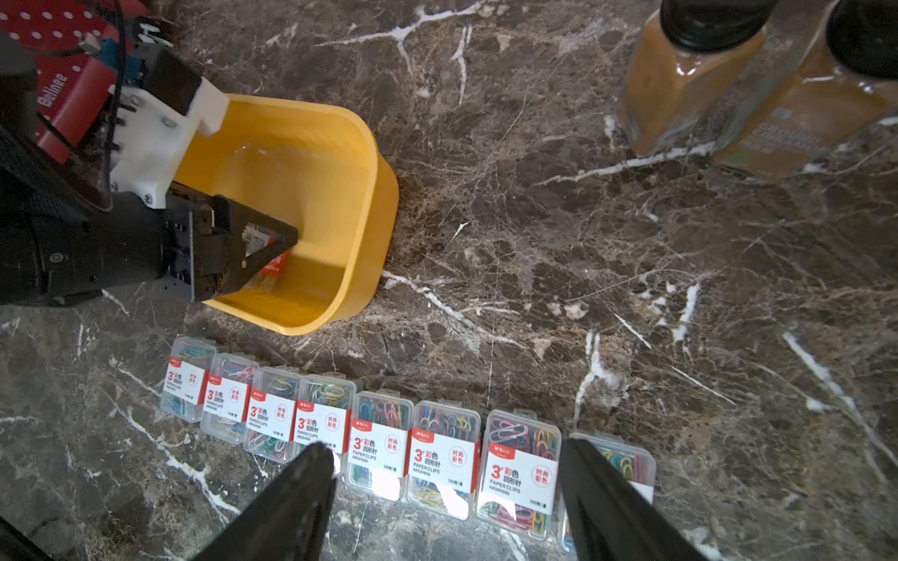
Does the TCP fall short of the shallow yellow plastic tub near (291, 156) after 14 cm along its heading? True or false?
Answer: true
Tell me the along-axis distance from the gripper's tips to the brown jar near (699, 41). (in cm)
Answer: 10.9
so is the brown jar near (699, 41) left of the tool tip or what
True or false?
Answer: false
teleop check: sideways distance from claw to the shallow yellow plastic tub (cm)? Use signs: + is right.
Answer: -16.3
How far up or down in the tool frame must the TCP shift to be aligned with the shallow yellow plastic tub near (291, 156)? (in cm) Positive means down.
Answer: -4.9
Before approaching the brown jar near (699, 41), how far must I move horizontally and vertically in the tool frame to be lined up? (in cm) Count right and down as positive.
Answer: (11.2, -11.4)
